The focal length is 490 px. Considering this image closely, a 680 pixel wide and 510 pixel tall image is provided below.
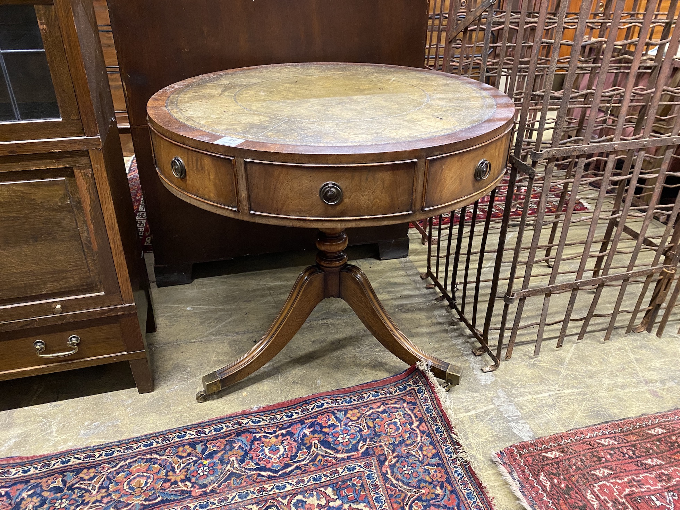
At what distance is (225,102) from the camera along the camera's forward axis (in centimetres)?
136

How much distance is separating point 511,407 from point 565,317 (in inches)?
16.6

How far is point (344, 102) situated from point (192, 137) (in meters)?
0.45

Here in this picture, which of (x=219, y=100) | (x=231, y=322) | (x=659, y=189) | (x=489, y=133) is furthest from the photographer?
(x=231, y=322)

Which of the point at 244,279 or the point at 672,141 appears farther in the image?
the point at 244,279

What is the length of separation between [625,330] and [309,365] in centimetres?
126

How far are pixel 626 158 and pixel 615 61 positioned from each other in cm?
186

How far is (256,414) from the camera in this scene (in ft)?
5.04

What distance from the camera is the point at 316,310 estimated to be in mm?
2055

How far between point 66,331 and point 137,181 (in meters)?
2.01

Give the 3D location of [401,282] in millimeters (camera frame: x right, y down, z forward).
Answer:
(282, 129, 2254)

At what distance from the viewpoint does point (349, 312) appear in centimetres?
205

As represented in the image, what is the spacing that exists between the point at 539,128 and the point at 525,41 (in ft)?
7.27

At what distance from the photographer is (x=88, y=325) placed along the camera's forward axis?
148 centimetres

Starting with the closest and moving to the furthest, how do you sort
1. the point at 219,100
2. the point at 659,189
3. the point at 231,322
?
the point at 219,100 < the point at 659,189 < the point at 231,322

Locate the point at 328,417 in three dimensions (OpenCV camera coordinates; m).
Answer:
(-0.04, 0.51, 1.52)

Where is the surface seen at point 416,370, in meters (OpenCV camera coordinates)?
(0.26, 0.40, 1.68)

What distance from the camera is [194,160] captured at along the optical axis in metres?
1.14

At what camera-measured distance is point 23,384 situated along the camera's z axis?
166cm

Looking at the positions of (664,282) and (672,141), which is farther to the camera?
(664,282)

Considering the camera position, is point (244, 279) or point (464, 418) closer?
point (464, 418)

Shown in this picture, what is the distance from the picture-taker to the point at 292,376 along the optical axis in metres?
1.71

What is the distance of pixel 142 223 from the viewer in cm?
279
